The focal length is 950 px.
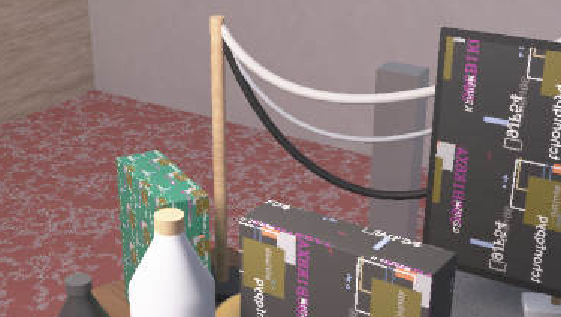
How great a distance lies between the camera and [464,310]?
1.364m

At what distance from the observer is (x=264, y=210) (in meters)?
0.972

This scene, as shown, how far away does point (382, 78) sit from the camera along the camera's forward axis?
2.493 metres

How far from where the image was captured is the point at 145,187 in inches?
47.05
